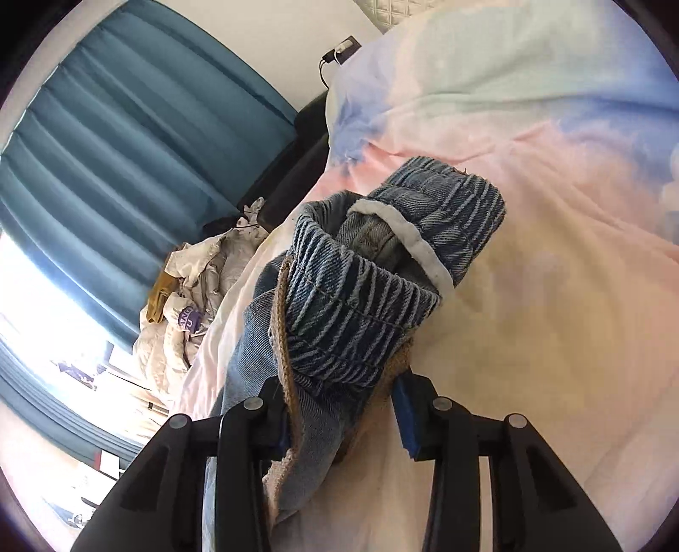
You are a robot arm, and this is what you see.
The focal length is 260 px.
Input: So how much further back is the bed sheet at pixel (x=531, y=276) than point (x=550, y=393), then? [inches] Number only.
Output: 1.6
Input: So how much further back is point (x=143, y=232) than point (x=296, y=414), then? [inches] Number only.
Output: 37.9
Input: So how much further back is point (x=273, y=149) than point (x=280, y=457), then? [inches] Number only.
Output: 49.9
